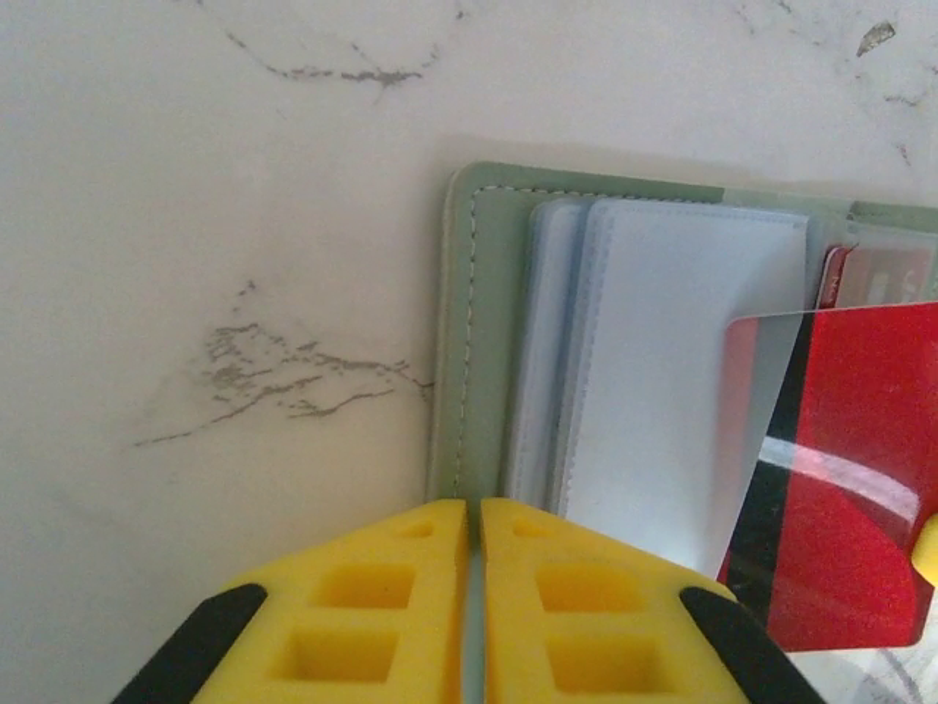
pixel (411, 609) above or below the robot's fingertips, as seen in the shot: below
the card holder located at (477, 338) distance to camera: 0.085 m
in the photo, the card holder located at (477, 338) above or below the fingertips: above
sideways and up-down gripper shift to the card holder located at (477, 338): 0.000 m right, 0.032 m up
